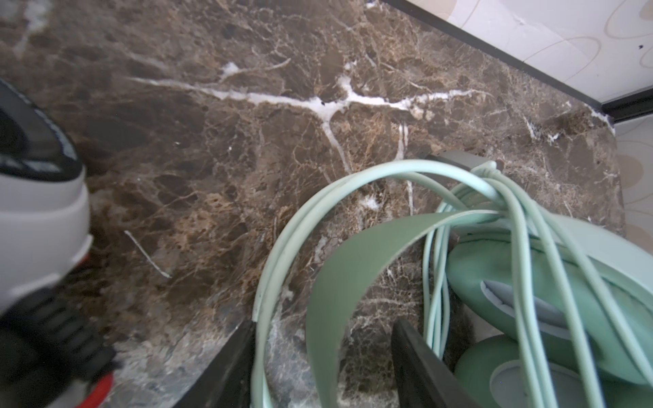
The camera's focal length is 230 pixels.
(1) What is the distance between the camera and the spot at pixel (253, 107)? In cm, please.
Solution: 13.1 centimetres
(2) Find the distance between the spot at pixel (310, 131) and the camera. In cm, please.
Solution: 14.5 centimetres
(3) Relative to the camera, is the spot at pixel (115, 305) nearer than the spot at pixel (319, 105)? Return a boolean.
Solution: true
